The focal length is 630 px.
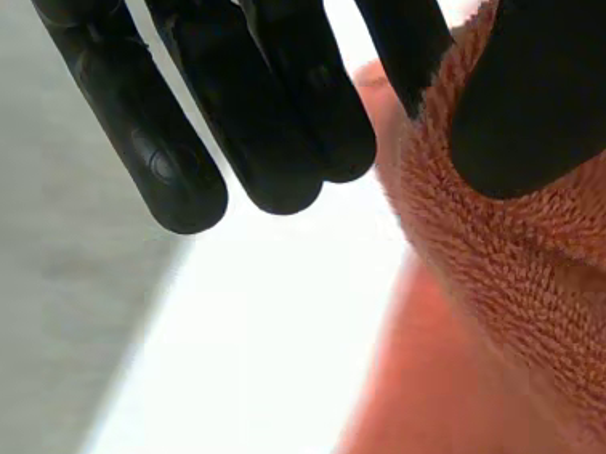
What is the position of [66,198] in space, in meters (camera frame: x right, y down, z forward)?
(-0.250, -0.031, 0.686)

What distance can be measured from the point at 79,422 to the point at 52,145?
28.9 cm

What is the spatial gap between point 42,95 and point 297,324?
0.43 meters

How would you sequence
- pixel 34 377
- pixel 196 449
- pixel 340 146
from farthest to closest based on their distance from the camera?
pixel 34 377
pixel 196 449
pixel 340 146

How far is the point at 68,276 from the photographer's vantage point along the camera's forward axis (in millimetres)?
671

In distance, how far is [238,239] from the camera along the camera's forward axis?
0.60m

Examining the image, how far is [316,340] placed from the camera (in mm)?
402

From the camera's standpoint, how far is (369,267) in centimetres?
40.1

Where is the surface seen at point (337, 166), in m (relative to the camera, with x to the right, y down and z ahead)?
(0.007, -0.013, 0.131)

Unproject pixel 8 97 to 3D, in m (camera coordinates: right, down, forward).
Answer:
(-0.304, -0.135, 0.672)

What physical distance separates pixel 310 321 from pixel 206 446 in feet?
0.38

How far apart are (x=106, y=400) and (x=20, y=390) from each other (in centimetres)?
8.2

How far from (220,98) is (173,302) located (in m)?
0.55

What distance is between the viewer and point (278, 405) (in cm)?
39.8

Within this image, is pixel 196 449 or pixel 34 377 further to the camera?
pixel 34 377

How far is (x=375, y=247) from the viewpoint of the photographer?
16.03 inches

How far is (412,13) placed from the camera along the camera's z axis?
135 mm

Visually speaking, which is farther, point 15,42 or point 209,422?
point 15,42

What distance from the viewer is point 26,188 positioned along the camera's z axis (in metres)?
0.66

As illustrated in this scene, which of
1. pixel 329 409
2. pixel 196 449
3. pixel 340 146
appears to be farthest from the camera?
pixel 196 449

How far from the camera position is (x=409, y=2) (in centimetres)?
13.5

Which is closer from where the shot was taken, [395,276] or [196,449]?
[395,276]

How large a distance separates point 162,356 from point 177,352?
2.9 centimetres
